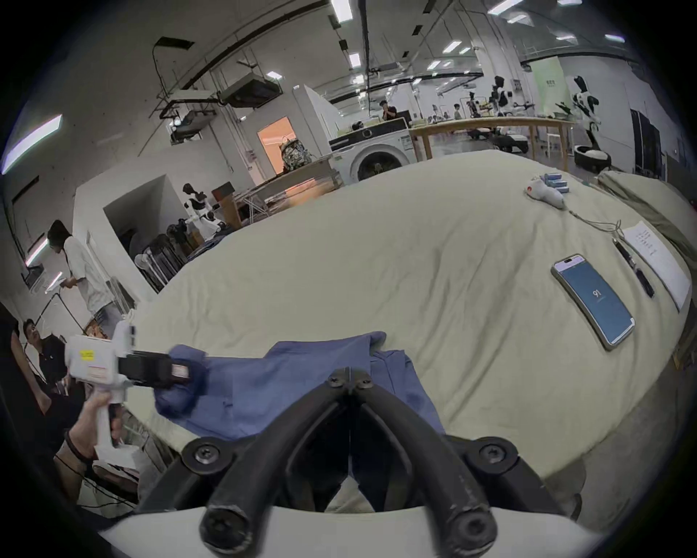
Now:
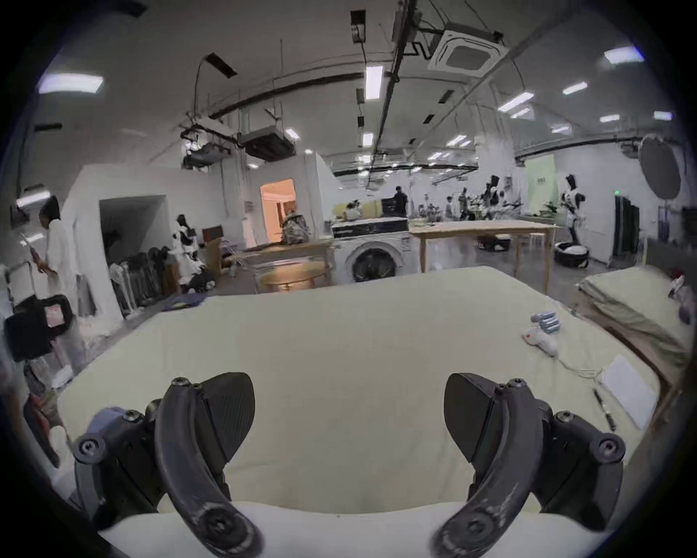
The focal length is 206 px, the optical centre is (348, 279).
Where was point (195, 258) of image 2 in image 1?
[212, 218]
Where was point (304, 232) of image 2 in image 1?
[304, 154]
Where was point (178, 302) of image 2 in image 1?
[199, 249]
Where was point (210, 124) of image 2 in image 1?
[185, 95]
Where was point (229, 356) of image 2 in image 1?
[241, 263]
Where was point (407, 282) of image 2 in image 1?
[408, 169]
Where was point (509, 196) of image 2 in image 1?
[519, 98]
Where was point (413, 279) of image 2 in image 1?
[414, 166]
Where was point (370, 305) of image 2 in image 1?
[368, 192]
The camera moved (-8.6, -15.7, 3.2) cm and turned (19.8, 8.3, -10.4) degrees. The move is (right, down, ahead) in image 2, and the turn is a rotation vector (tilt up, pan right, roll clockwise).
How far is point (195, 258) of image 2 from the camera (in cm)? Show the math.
Match in image 1: (212, 218)
Lens distortion: too large to triangulate
Estimated depth ~ 322.7 cm
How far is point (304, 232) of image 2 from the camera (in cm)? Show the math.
Match in image 1: (304, 154)
Lens distortion: too large to triangulate
Estimated depth ~ 173.8 cm
